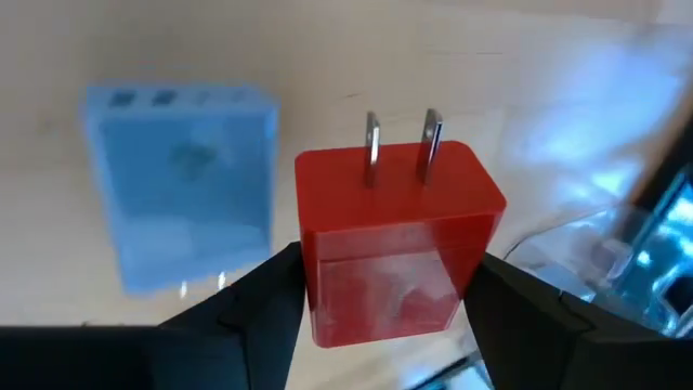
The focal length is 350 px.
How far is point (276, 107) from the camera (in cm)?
12.3
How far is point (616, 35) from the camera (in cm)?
21.1
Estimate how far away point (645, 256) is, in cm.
42.8
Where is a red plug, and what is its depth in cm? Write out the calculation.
Location: (392, 241)
Endpoints: (300, 237), (504, 212)
Size in pixels = √((504 - 300)² + (237 - 212)²) = 206 px
True size ≈ 4.4 cm
Distance from the camera = focal length · true size / size in pixels = 350 · 4.4 / 206 = 7.5 cm
